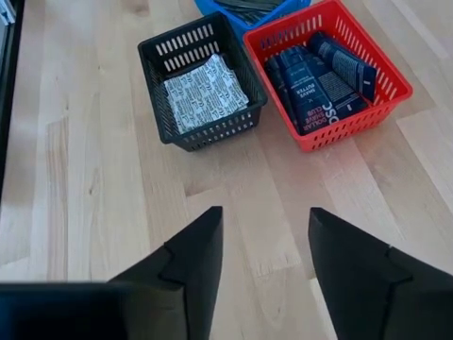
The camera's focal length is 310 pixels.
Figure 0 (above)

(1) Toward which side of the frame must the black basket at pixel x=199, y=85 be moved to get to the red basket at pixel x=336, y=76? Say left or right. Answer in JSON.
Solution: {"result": "right"}
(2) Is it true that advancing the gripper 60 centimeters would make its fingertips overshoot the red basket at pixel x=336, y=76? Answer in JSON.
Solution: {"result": true}
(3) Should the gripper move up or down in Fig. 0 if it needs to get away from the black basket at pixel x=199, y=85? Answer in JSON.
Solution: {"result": "down"}
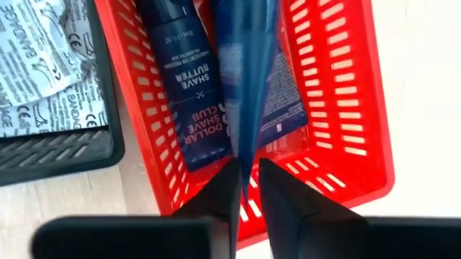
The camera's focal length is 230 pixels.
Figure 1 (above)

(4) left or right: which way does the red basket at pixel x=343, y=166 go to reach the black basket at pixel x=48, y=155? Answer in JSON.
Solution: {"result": "left"}
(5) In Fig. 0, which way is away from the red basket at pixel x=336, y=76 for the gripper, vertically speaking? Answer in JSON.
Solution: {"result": "down"}
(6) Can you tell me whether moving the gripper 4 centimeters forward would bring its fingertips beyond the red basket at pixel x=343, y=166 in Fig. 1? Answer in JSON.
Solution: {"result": true}
